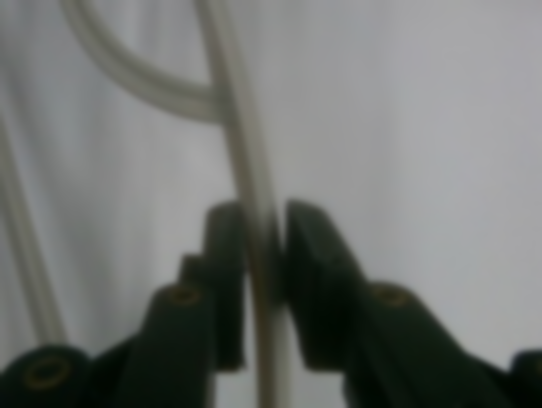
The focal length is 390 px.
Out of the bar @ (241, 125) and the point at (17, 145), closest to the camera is the bar @ (241, 125).
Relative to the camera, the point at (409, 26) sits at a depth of 26.3 centimetres.
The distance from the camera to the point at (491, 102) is 28.7 centimetres.
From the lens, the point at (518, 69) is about 30.5 centimetres away.
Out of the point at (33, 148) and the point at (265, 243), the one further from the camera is the point at (33, 148).
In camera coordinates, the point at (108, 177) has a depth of 16.9 centimetres.
